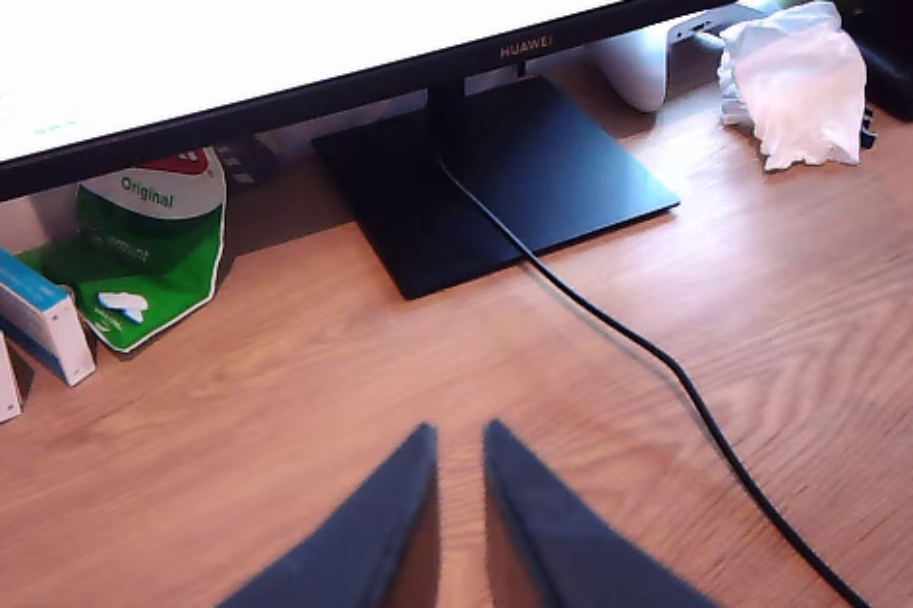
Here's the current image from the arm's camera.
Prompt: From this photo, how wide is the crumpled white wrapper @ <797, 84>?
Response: 0.093 meters

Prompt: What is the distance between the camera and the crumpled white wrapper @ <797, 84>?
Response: 0.574 meters

